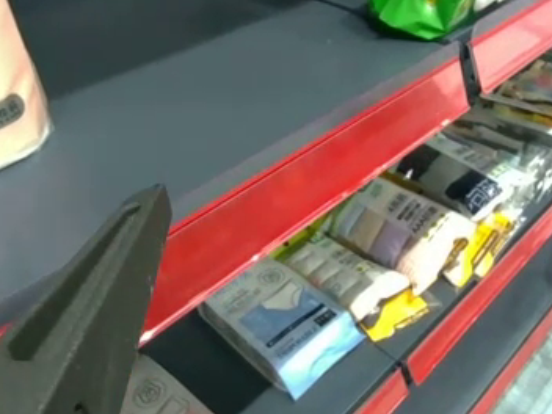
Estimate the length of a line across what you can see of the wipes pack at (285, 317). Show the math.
Real span ≈ 12.6 cm
Edges: (248, 358), (313, 288)
Apparent span = sqrt((313 - 248)^2 + (358 - 288)^2) = 96 px
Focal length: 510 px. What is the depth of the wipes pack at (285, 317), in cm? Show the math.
Depth = focal length * real span / apparent span = 510 * 12.6 / 96 = 66.9 cm
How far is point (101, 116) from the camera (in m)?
0.310
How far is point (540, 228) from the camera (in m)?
0.849
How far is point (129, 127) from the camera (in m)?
0.300
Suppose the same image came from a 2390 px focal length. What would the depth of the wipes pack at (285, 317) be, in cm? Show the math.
Depth = focal length * real span / apparent span = 2390 * 12.6 / 96 = 313.7 cm
